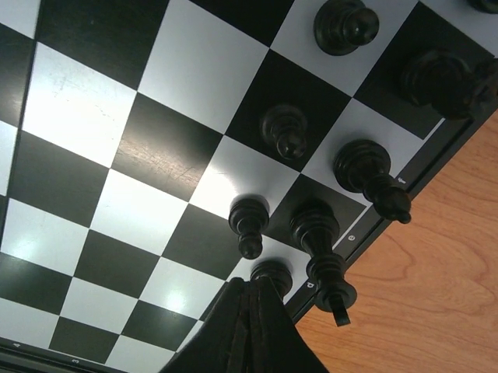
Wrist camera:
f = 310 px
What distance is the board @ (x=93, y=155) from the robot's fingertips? Something like 0.075 metres.
